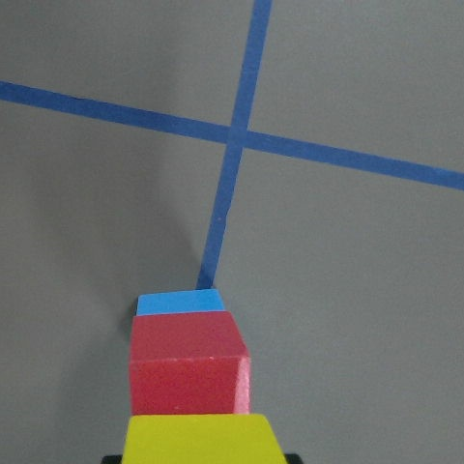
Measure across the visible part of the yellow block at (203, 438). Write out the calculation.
Physical size ~ 4.8 cm
Opposite edges: (126, 438), (275, 438)
Apparent size = 275 - 126 = 149 px
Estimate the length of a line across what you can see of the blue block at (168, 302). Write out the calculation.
Physical size ~ 4.8 cm
Opposite edges: (138, 304), (222, 299)
Apparent size = sqrt((222 - 138)**2 + (304 - 299)**2) = 84 px
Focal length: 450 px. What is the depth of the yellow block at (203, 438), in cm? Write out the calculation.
Distance from the camera = focal length * physical size / apparent size = 450 * 4.8 / 149 = 14.5 cm
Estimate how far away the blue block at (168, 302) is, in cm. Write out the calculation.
Distance from the camera = focal length * physical size / apparent size = 450 * 4.8 / 84 = 25.7 cm
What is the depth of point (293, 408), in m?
0.296
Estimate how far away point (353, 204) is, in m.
0.271
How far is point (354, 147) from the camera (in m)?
0.264
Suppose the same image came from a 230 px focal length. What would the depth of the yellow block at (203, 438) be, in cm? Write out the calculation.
Distance from the camera = focal length * physical size / apparent size = 230 * 4.8 / 149 = 7.4 cm
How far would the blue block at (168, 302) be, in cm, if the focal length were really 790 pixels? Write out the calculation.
Distance from the camera = focal length * physical size / apparent size = 790 * 4.8 / 84 = 45.1 cm
